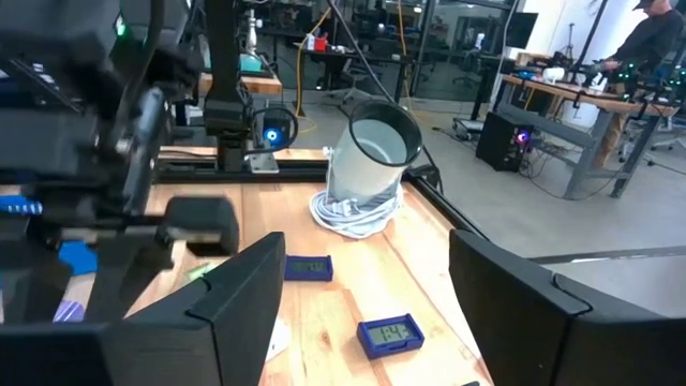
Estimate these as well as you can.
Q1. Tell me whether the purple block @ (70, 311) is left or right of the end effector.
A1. Left

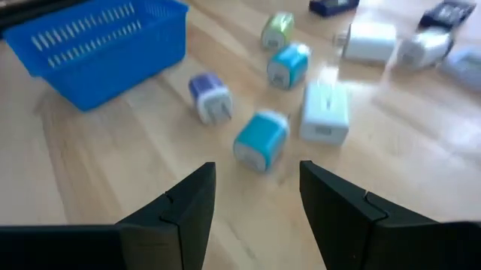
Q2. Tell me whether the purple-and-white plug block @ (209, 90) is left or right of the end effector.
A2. Left

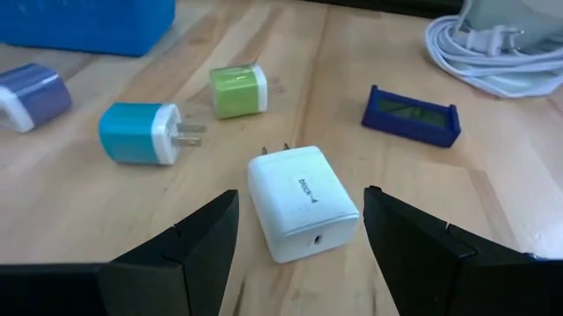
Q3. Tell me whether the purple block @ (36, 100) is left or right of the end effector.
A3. Left

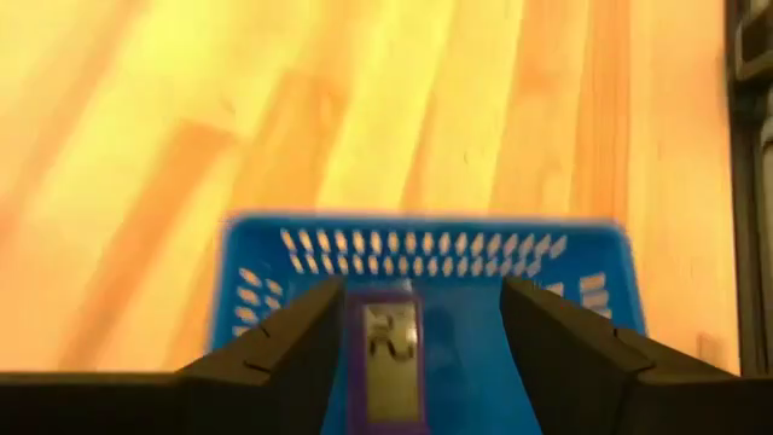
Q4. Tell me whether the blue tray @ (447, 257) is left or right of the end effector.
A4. Right

